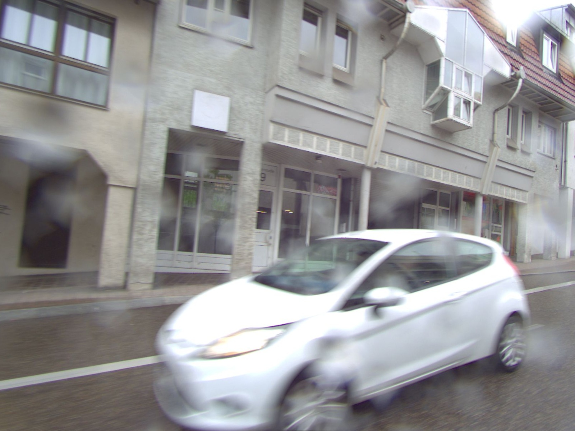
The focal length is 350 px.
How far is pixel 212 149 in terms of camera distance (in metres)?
10.4

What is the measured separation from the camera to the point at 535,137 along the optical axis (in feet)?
49.2

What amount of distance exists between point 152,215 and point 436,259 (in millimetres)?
6188

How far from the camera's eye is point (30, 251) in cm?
955

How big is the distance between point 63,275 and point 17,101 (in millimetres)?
4300

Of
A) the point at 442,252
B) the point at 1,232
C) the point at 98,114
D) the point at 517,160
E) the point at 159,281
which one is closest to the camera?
the point at 442,252

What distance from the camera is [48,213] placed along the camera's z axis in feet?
32.0

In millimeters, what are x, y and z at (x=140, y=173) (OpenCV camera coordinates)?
(-3151, -871, 7823)

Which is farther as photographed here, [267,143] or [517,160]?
[517,160]

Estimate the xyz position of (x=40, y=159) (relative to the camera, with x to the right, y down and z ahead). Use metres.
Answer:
(-6.53, -1.44, 9.79)

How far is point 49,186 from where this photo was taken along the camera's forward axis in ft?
31.9

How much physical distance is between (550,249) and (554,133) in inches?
199

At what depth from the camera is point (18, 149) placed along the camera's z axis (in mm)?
9500

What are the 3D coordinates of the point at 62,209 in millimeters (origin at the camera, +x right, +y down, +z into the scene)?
(-6034, -151, 9887)

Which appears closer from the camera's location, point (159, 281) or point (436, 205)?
point (159, 281)

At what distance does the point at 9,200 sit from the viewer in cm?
941

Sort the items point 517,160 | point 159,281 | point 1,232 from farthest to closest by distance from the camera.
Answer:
point 517,160, point 1,232, point 159,281

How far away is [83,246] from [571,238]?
68.5 feet

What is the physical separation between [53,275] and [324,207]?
852cm

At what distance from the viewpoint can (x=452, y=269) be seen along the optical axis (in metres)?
3.69

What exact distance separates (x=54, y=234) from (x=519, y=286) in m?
10.6

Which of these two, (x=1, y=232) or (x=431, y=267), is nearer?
(x=431, y=267)

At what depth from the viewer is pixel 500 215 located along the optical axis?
16.8 m
